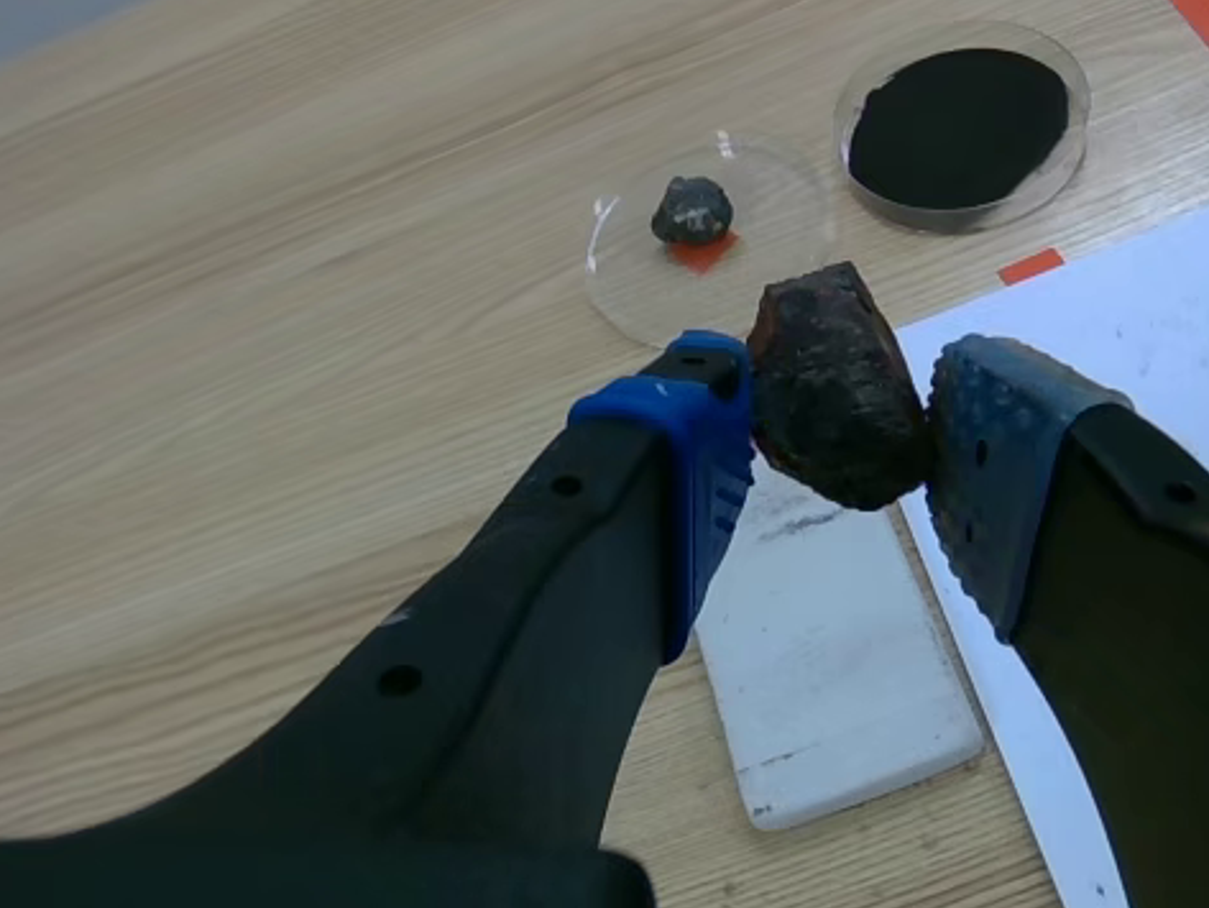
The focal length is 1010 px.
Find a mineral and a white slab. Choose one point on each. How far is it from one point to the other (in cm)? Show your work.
Mineral: at (837, 390), depth ~ 14.0 cm
White slab: at (831, 676), depth ~ 26.5 cm
Gap across the image ~ 7.5 cm
Depth gap = 26.5 - 14.0 = 12.5 cm
Total distance = sqrt(gap across the image**2 + depth gap**2) = sqrt(7.5**2 + 12.5**2) = 14.6 cm
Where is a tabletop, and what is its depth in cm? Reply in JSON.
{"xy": [241, 274], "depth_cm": 42.3}
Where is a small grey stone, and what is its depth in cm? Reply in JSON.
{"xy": [691, 208], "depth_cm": 35.0}
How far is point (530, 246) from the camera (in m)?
0.39
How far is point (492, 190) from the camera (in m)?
0.41
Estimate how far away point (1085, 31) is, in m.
0.36
